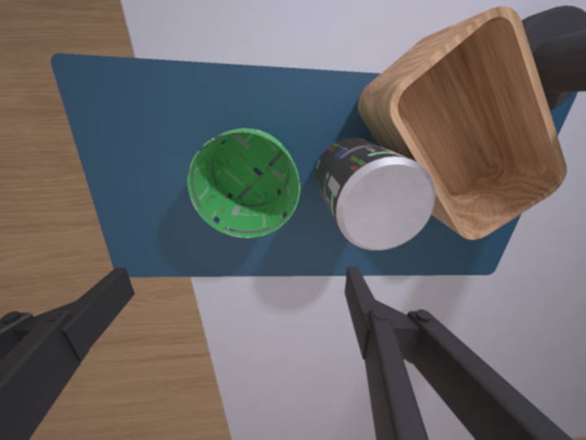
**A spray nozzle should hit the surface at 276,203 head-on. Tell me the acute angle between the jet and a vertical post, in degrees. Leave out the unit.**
82

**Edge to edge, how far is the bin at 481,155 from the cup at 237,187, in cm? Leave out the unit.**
8

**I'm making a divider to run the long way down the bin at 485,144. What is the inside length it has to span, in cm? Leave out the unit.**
15

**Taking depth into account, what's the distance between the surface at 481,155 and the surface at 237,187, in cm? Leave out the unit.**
27

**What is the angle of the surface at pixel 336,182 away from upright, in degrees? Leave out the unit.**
0

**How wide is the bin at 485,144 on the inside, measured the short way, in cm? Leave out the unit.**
9

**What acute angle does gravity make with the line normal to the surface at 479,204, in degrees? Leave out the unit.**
90

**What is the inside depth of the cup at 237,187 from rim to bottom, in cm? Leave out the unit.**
7

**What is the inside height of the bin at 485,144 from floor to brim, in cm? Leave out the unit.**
7

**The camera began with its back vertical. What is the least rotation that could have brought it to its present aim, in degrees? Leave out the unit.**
65

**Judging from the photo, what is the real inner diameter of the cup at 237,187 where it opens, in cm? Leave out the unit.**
9

